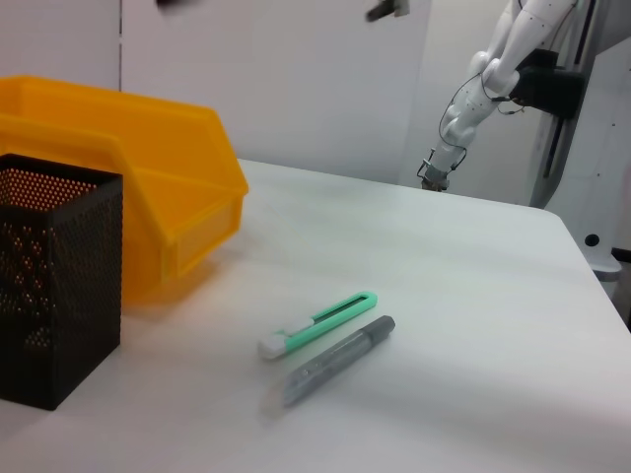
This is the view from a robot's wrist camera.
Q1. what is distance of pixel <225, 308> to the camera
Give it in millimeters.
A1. 430

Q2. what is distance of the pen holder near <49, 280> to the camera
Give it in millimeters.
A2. 283

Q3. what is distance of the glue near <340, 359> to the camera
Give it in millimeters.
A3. 368

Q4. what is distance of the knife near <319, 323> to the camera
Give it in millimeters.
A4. 402

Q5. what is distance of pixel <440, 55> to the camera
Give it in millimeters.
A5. 2344

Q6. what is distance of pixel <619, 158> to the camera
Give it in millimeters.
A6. 1903

